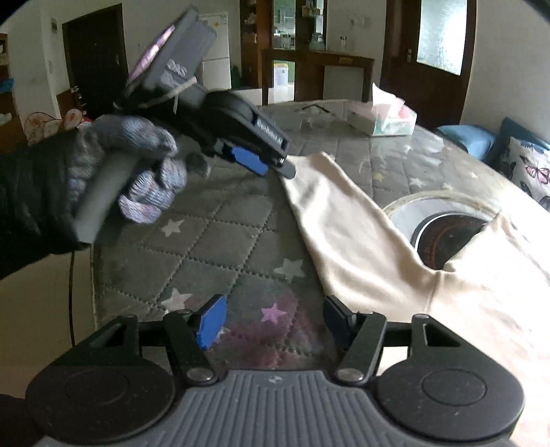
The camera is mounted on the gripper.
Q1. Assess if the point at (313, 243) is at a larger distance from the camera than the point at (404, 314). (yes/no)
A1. yes

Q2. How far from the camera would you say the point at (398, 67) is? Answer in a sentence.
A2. Relative to the camera, the point at (398, 67) sits at a depth of 180.7cm.

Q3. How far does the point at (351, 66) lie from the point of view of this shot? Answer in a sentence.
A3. In camera coordinates, the point at (351, 66) has a depth of 186.4cm.

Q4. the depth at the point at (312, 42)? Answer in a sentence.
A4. The distance from the camera to the point at (312, 42) is 216.9cm.

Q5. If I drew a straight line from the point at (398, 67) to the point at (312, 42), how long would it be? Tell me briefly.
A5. Straight-line distance, the point at (398, 67) to the point at (312, 42): 99.0cm.

